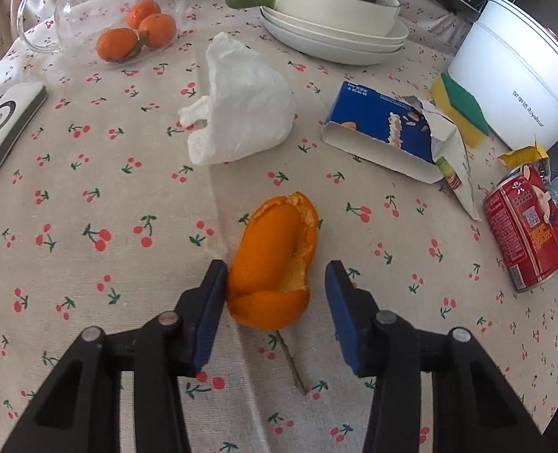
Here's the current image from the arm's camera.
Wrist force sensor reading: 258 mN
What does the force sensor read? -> The wrist force sensor reads 258 mN.
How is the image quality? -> The image is fairly clear and evenly lit, with slight softness.
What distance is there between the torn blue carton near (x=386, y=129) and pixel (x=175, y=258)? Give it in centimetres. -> 15.4
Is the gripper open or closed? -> It is open.
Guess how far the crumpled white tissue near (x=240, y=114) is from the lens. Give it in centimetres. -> 11.9
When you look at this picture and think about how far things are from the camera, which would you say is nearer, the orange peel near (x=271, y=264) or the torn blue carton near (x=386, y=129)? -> orange peel
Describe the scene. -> A black gripper reaches over a piece of orange peel on a light surface printed with small red cherries or berries. Around it are a crumpled white tissue, a blue box, a yellow and green sponge, and a red can or packet. Small orange fruits in a clear container and stacked white dishes sit at the back.
